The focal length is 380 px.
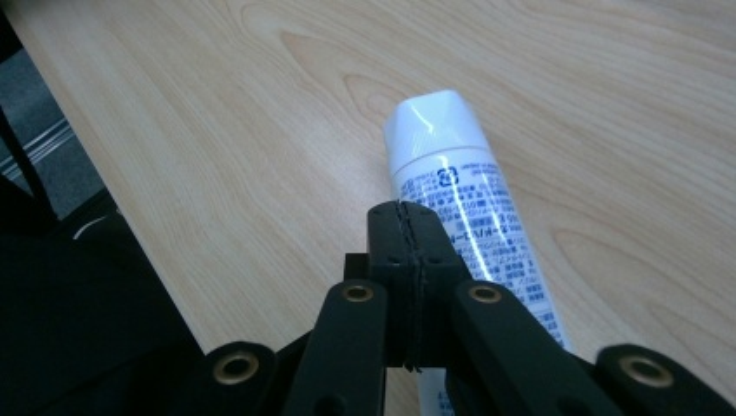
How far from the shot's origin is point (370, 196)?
0.17 m

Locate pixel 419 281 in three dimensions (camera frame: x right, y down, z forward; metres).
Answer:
(0.010, 0.015, 0.076)

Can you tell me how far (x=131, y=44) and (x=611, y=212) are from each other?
11.43 inches

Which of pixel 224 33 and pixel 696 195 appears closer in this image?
pixel 696 195

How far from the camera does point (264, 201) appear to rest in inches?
6.90

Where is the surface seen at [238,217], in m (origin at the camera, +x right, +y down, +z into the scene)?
(-0.059, 0.005, 0.174)

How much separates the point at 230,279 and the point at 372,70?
12.6cm

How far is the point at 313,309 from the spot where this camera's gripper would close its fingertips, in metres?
0.06

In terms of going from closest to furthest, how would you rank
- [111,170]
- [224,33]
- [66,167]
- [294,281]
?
[294,281] < [111,170] < [224,33] < [66,167]

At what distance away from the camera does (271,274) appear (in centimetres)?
15.9

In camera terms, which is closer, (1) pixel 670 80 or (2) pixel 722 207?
(2) pixel 722 207

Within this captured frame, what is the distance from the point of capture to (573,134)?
0.16 m

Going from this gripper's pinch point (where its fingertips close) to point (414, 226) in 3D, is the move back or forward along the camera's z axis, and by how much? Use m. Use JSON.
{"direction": "back", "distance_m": 0.023}

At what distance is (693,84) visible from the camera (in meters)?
0.16

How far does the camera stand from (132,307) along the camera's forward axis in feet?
0.60

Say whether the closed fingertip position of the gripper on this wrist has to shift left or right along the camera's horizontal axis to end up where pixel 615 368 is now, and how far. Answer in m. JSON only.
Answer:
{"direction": "right", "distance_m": 0.027}

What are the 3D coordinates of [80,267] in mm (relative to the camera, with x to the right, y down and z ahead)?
(-152, 32, 199)

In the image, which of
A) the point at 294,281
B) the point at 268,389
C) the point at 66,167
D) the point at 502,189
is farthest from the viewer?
the point at 66,167

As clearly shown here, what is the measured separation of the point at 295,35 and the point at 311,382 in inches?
8.42

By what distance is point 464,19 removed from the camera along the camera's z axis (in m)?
0.20

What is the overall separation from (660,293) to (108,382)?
21.8cm

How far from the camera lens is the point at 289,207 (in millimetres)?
172

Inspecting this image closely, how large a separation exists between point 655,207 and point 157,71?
267 mm

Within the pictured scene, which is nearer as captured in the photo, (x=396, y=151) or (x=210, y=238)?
(x=396, y=151)

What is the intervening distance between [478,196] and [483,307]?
6.7cm

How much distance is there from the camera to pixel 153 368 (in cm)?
16.8

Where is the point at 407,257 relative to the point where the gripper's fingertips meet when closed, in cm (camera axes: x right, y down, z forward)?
(-0.1, 0.4, -3.4)
